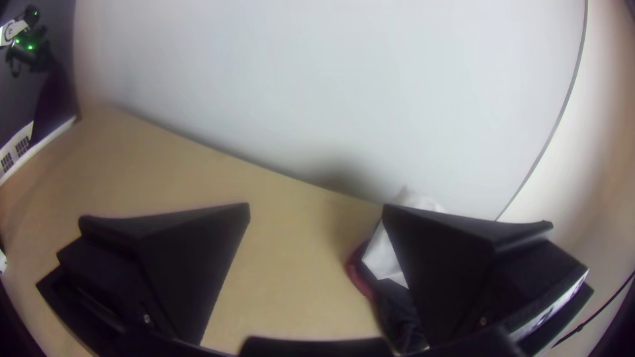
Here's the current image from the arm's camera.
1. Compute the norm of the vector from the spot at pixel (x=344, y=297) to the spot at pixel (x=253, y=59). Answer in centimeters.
Close to 57.3 centimeters.
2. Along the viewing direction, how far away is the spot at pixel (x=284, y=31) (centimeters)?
Maybe 49.1 centimeters.
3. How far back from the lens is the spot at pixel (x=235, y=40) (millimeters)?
About 522 millimeters from the camera.
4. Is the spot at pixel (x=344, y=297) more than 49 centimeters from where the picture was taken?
No.
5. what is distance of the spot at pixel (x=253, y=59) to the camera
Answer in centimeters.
Somewhere near 54.2 centimeters.
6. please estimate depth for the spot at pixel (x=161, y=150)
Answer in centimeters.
Roughly 49.7 centimeters.
